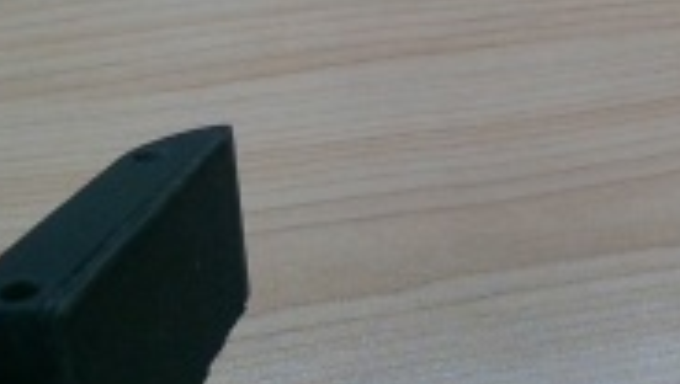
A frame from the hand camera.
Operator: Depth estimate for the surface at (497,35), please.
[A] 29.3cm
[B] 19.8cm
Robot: [B] 19.8cm
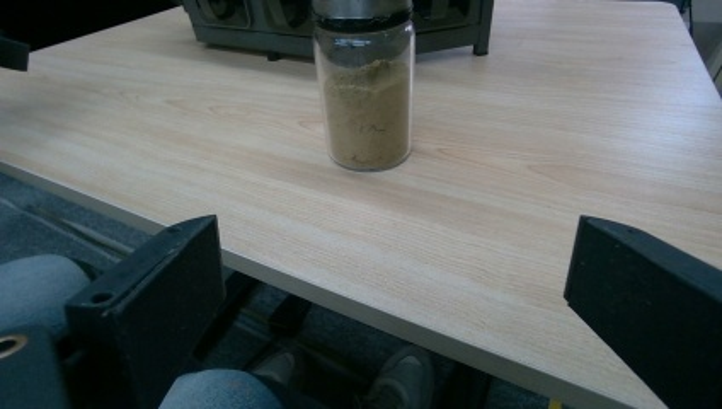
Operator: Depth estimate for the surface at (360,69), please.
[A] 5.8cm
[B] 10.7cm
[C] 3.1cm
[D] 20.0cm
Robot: [D] 20.0cm
